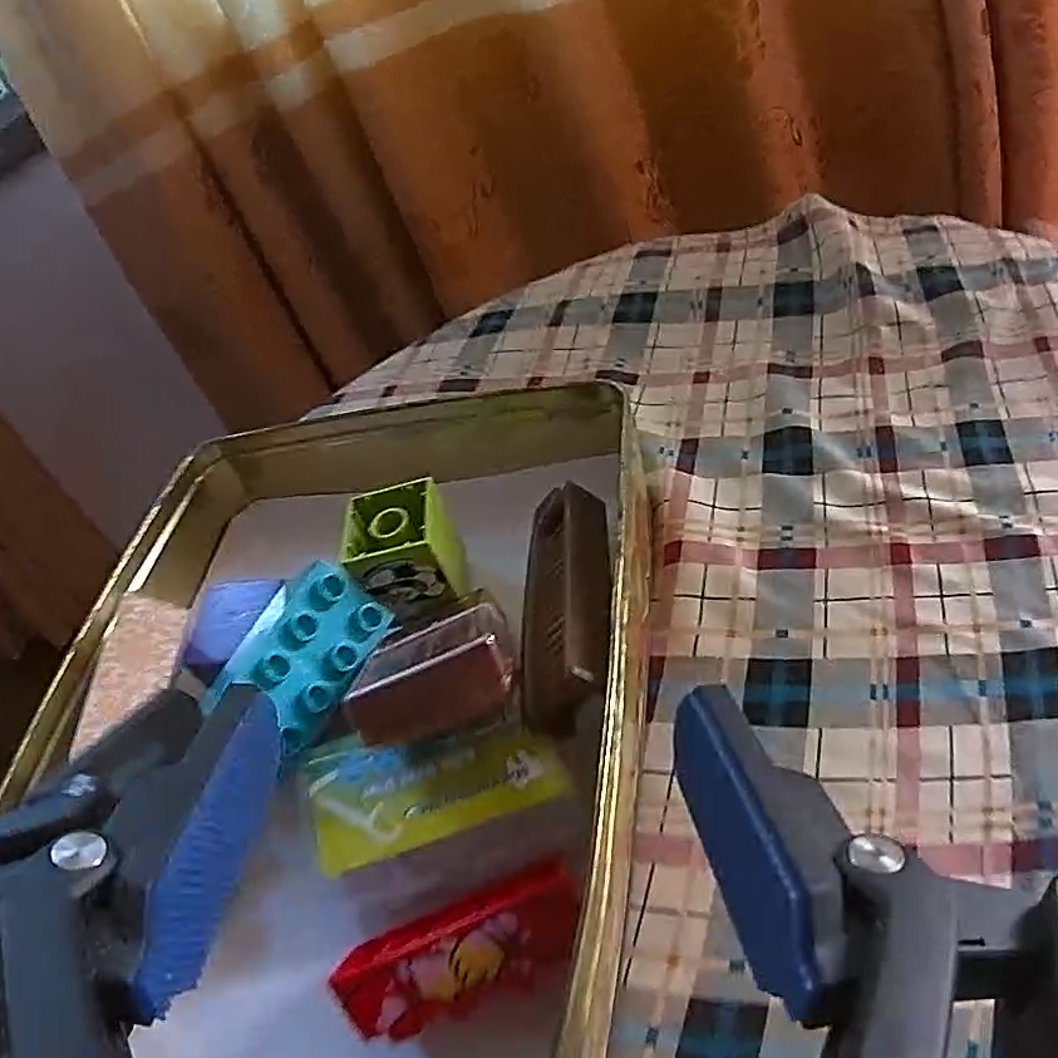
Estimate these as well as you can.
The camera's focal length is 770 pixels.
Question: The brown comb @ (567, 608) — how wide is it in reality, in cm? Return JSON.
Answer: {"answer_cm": 2.5}

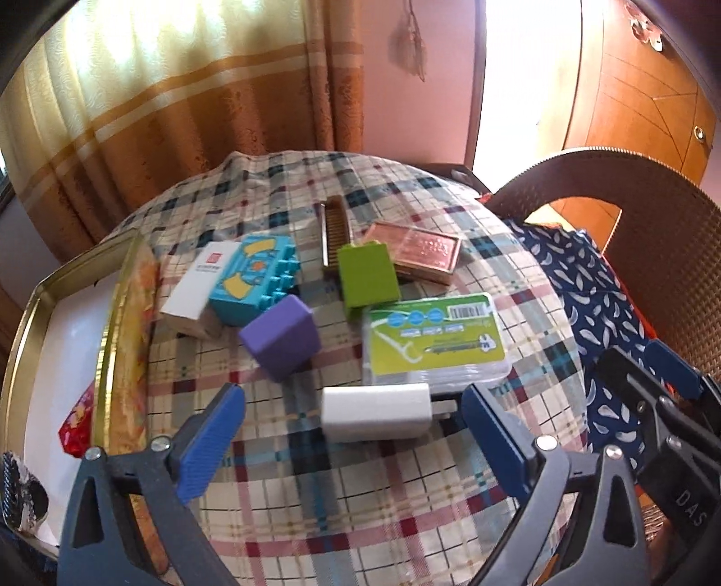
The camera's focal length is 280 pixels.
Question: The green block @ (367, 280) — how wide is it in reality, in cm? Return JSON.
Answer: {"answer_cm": 3.2}

